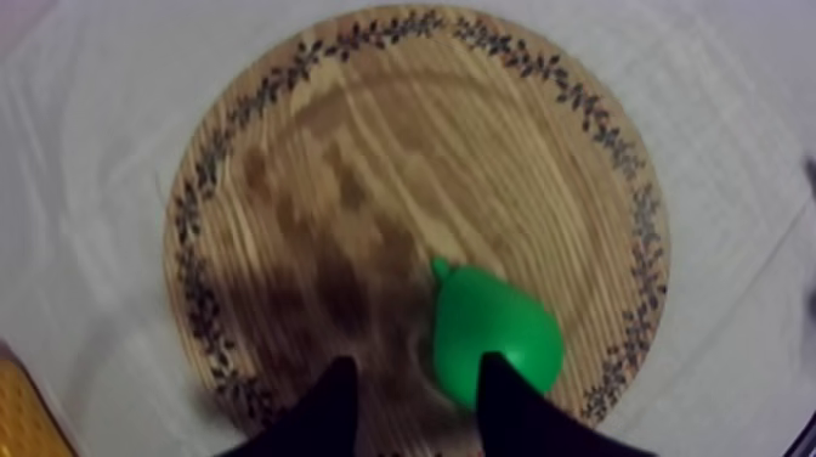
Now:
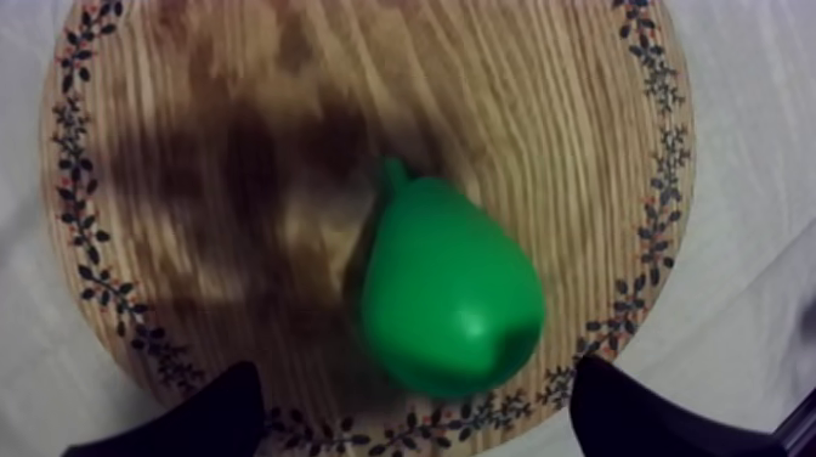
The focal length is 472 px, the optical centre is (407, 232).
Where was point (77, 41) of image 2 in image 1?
[184, 205]
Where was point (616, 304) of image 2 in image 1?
[627, 330]
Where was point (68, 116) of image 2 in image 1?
[188, 260]
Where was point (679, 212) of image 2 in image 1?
[661, 249]
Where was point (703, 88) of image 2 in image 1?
[662, 146]
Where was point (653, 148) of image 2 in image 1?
[628, 206]
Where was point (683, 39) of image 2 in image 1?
[634, 115]
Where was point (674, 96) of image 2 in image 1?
[636, 163]
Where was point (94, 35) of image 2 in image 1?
[197, 200]
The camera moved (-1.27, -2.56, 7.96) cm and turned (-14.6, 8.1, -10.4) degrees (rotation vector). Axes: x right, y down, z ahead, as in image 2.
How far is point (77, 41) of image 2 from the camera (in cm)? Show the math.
In image 1: (184, 205)
Lens distortion: too large to triangulate
Estimated depth: about 18.7 cm
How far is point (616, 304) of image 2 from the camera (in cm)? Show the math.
In image 1: (627, 330)
Lens distortion: too large to triangulate
Estimated depth: about 21.6 cm
